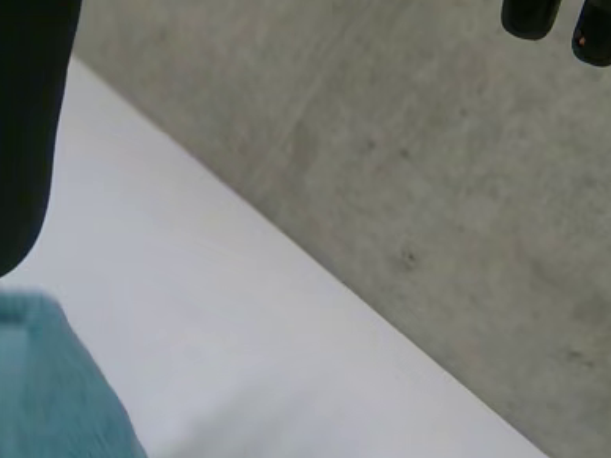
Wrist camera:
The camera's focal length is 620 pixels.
**how far is pixel (403, 55) from pixel (92, 435) in real life
Give it in inches. Round it. Number only.**
20

**Estimate how far pixel (252, 409) lies from pixel (383, 323) in the physical scene. Give it in inches. Round it. Number only.**
11

**Along the camera's depth axis, how much farther is pixel (383, 323) than pixel (107, 392)? Give it in inches. Round it. Number only.**
14

**Estimate the distance from the camera to pixel (539, 411). Give it in inches. Round it. Number only.**
27

**Compute the depth of pixel (92, 435) in camera coordinates. Give it in inches. Round it. Number only.**
13

